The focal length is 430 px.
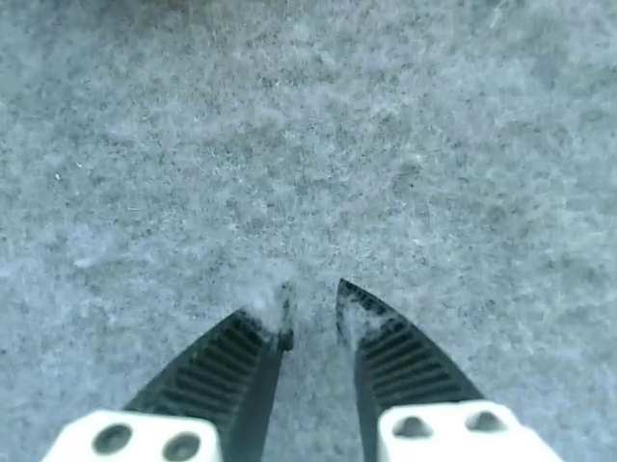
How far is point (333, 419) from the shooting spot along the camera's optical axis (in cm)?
13.1

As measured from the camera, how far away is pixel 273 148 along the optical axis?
138 mm

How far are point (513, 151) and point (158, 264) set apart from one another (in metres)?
0.115

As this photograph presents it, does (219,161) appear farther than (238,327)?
Yes

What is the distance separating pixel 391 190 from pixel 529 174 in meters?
0.040

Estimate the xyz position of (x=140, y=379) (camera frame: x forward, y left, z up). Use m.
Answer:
(0.140, 0.054, -0.048)

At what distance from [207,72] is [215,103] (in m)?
0.011

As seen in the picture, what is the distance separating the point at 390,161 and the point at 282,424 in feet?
0.286

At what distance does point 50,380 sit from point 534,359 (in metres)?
0.151

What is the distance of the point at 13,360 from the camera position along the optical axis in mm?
146

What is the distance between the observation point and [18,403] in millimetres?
145

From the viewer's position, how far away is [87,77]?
0.148m

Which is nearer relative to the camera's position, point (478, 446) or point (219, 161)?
point (478, 446)

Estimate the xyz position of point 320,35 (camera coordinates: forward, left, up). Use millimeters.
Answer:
(138, -4, 62)

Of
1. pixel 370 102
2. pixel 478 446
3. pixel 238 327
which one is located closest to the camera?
pixel 478 446

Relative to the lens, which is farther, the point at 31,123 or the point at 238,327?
the point at 31,123

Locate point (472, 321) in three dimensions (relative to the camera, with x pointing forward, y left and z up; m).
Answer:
(0.128, -0.048, -0.027)

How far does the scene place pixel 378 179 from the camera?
5.27 inches

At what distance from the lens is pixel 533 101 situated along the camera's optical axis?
0.424 ft

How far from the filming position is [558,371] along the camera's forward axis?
12.4cm

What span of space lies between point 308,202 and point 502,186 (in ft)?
0.190

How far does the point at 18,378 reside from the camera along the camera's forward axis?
0.145 metres

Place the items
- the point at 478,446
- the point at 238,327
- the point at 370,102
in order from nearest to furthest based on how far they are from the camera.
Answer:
1. the point at 478,446
2. the point at 238,327
3. the point at 370,102
